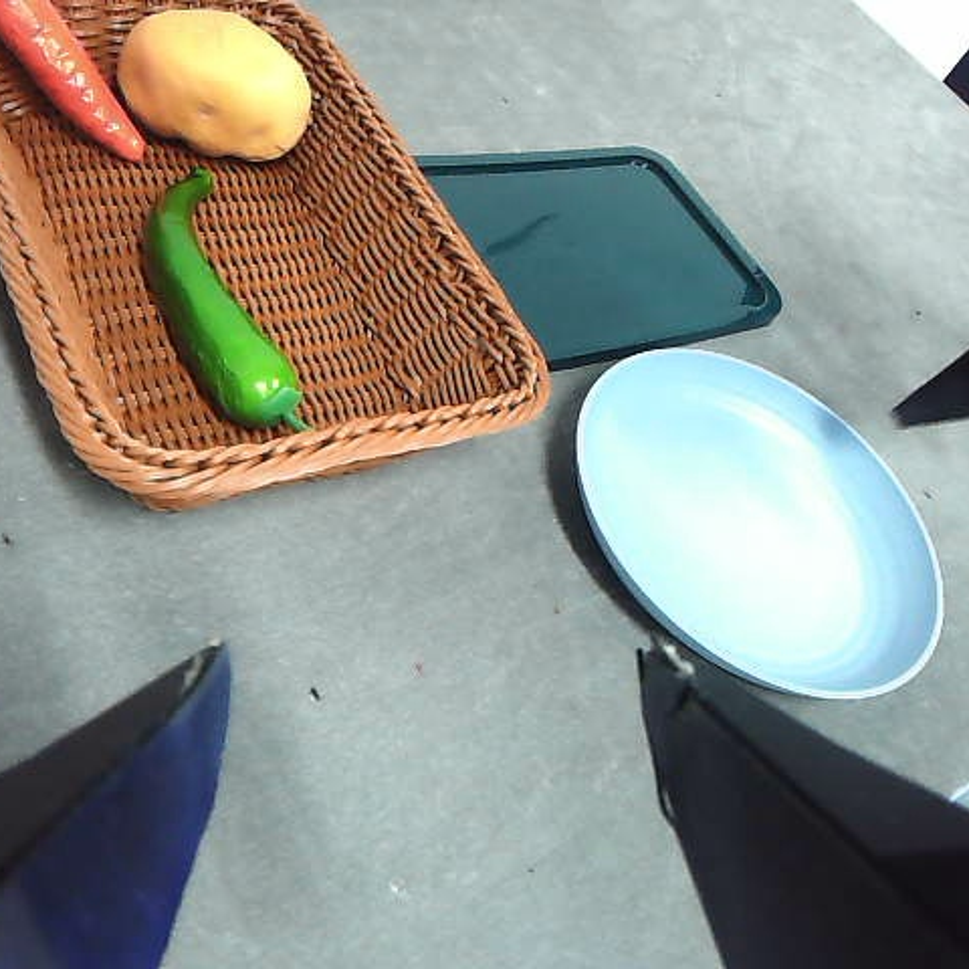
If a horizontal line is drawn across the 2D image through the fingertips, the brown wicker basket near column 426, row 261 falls above it.
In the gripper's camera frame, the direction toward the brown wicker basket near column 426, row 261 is up.
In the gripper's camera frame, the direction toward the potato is up.
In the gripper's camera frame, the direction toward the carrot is up.
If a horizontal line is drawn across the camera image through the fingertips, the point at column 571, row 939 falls below it.
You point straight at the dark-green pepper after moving 9.0 centimetres left and 0.7 centimetres up.
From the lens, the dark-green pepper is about 36.6 centimetres away.
